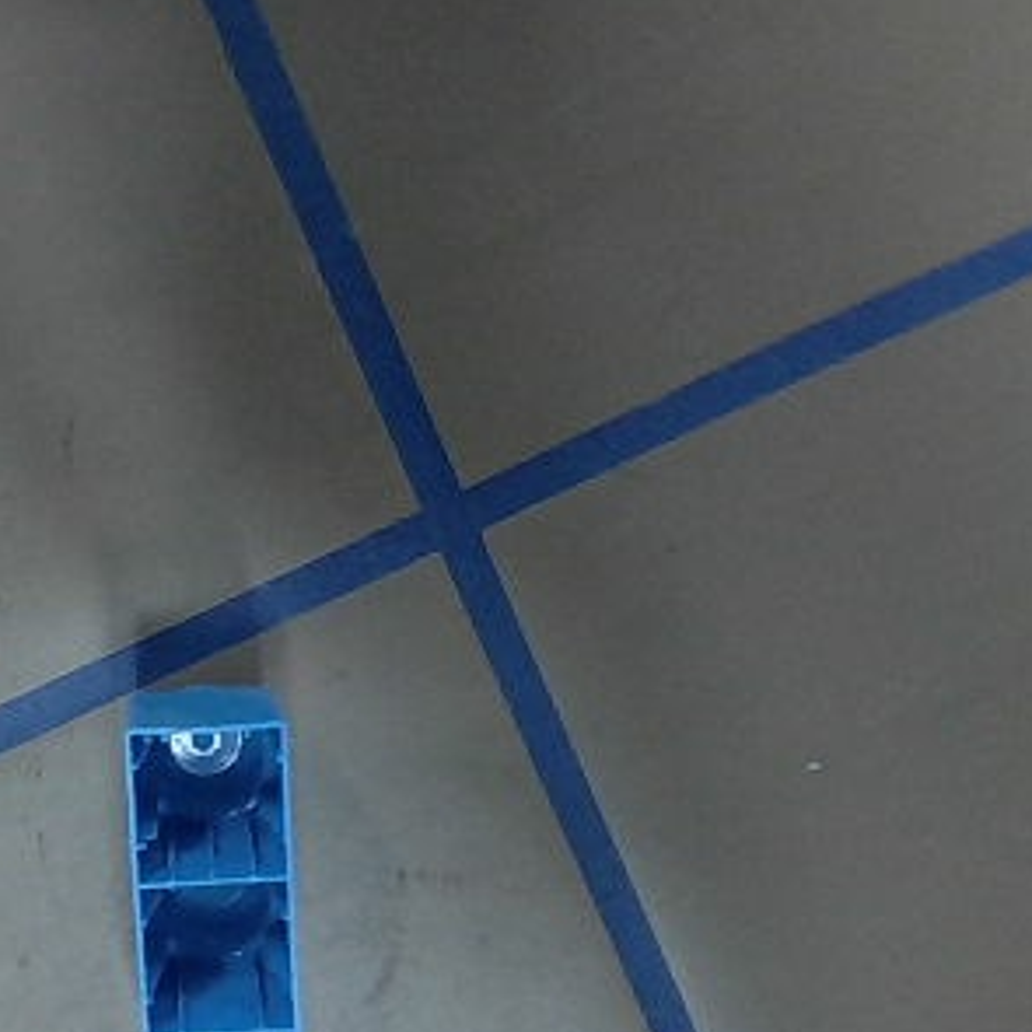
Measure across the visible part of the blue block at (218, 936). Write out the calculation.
Actual span ≈ 3.3 cm
Endpoints: (138, 940), (296, 933)
Apparent span = sqrt((296 - 138)^2 + (940 - 933)^2) = 158 px
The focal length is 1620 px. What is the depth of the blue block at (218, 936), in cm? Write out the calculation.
Depth = focal length * actual span / apparent span = 1620 * 3.3 / 158 = 33.8 cm
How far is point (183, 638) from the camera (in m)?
0.36
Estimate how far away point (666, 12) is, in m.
0.34
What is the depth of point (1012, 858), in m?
0.38
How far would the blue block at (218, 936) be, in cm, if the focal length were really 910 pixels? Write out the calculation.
Depth = focal length * actual span / apparent span = 910 * 3.3 / 158 = 19.0 cm
